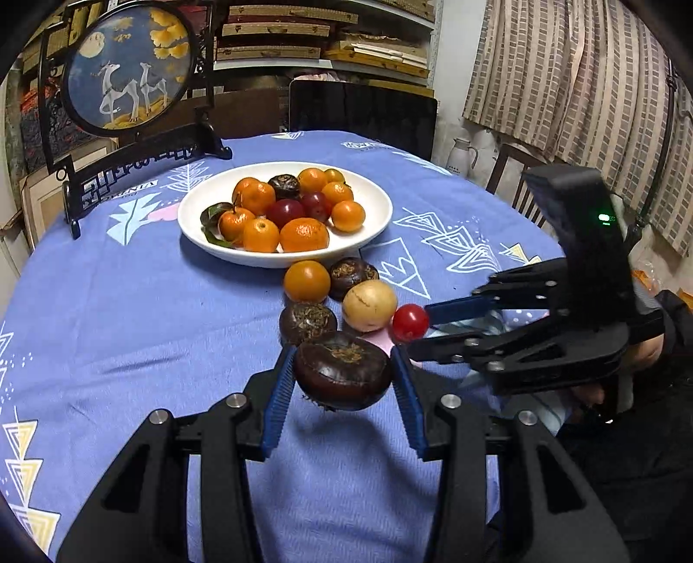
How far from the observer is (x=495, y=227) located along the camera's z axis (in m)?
0.371

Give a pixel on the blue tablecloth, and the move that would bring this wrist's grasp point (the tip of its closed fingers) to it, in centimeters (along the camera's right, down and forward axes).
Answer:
(130, 302), offset (-20.1, -1.8, 6.3)

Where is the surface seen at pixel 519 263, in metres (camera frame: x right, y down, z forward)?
(0.240, -0.030, 0.305)

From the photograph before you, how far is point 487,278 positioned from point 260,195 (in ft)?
0.852

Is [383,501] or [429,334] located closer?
[383,501]

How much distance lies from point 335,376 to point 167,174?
57.6 cm

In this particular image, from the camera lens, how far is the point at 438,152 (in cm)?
159.2

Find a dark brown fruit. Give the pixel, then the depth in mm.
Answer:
(342, 376), 95 mm

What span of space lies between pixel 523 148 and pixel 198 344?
5.468 feet

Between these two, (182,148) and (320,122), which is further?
(320,122)

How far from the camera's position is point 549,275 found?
0.513 feet

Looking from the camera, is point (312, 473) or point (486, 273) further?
point (486, 273)

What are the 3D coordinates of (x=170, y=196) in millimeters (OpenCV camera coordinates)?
(-287, -147, 359)

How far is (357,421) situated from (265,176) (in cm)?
36.3

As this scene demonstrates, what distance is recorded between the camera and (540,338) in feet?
0.387

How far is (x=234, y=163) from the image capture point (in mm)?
497

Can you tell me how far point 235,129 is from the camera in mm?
1062

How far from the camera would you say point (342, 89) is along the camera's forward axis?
3.614ft

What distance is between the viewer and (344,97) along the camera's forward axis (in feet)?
3.722
